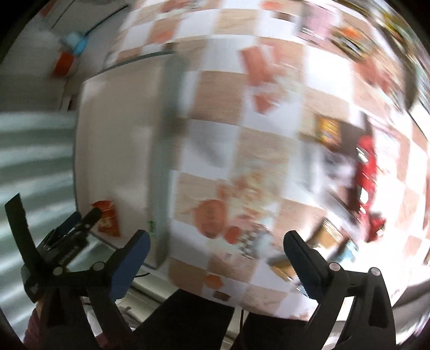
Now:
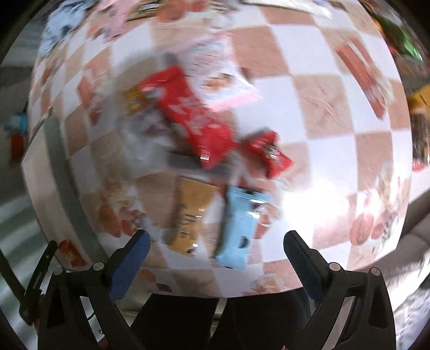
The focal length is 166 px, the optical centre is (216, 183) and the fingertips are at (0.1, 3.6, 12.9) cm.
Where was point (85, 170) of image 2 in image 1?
[211, 150]
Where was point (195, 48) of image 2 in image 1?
[383, 133]
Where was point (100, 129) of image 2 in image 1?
[269, 123]
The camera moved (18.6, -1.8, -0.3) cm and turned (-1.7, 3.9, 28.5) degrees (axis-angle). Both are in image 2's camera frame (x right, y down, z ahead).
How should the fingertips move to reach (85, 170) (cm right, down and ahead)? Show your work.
Same point in image 1: (211, 150)
Lens distortion: too large to triangulate
Depth ≈ 22.3 cm
Right of the camera ≈ -22.7 cm
Down from the camera ≈ -2.2 cm
From the fingertips = (right, down, depth) − fingertips = (-22.7, -2.2, 22.3) − (0.1, 3.6, 12.9) = (-22.8, -5.8, 9.4) cm
Between the fingers? no
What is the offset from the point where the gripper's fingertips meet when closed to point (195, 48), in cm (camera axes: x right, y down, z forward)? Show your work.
Same point in image 1: (383, 133)
Lens distortion: too large to triangulate
Depth ≈ 15.6 cm
Right of the camera ≈ -2.6 cm
Down from the camera ≈ -16.9 cm
From the fingertips = (right, down, depth) − fingertips = (-2.6, -16.9, 15.6) − (0.1, 3.6, 12.9) = (-2.7, -20.5, 2.7) cm
Between the fingers? no
